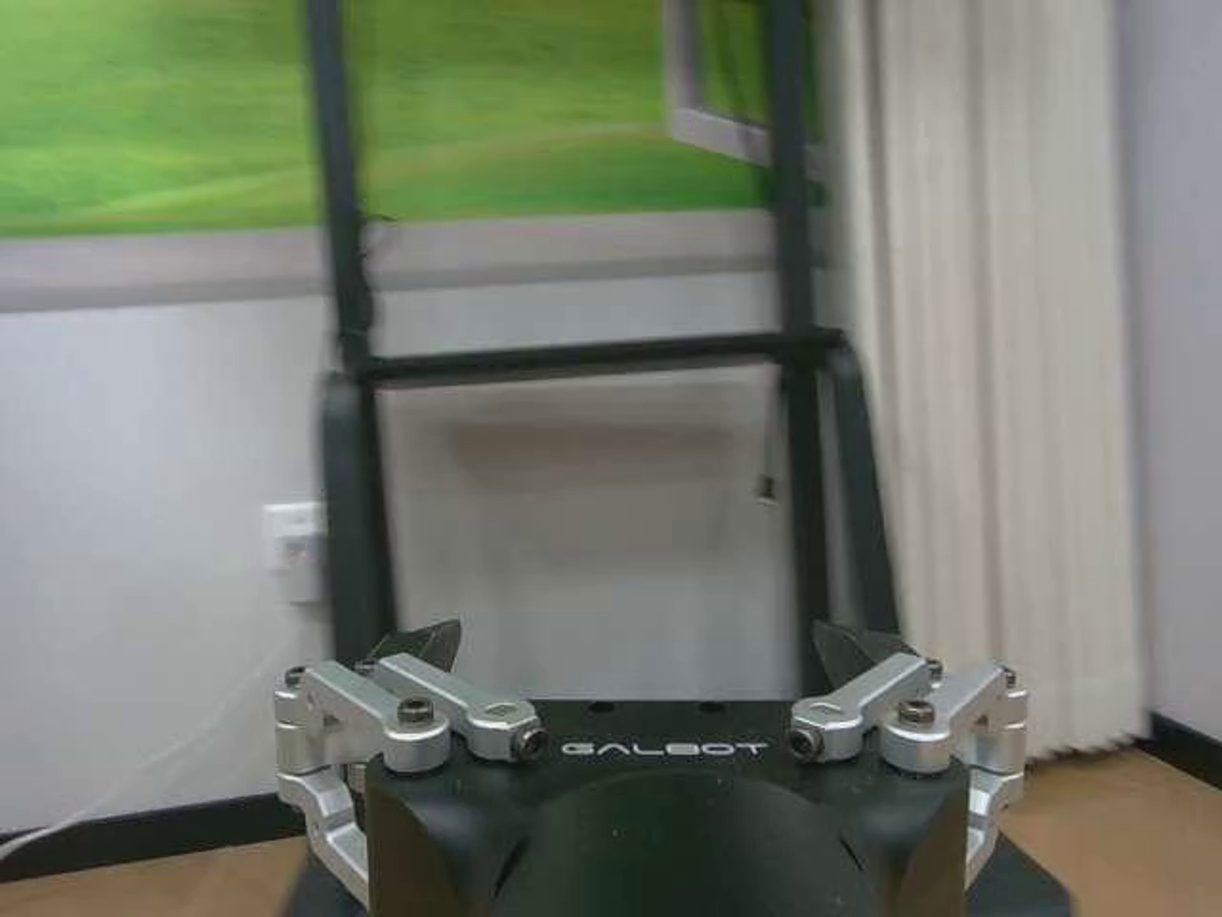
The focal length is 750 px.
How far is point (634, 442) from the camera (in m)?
1.010
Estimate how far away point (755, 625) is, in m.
1.062
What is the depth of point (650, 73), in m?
0.972
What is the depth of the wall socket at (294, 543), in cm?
93.2
